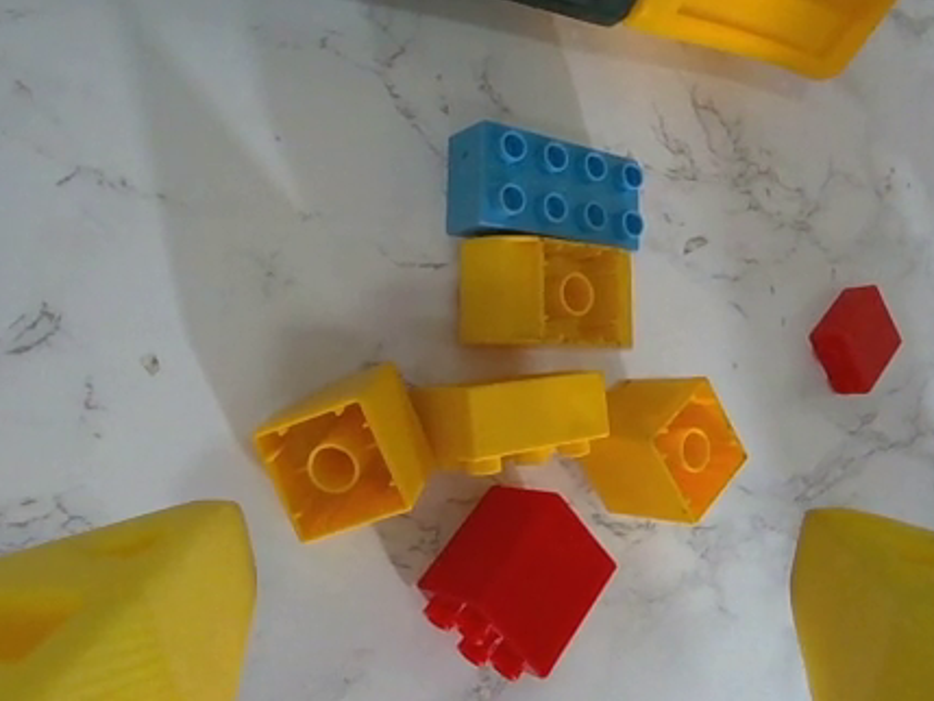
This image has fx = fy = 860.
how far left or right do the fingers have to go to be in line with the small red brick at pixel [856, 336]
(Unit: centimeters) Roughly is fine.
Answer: Right: 14 centimeters
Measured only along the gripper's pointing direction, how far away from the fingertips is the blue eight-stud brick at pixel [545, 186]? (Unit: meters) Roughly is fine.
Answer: 0.17 meters
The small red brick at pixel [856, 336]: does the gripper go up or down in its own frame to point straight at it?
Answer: Down
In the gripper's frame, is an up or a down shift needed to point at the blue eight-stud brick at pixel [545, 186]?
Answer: Down
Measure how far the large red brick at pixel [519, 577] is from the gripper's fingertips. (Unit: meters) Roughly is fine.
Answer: 0.14 meters
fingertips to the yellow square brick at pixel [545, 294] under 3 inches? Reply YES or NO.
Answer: NO
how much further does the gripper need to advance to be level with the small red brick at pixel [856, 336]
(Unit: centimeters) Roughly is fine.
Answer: 23 centimeters
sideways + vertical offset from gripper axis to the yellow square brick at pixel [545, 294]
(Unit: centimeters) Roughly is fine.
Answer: Right: 1 centimeter; down: 6 centimeters
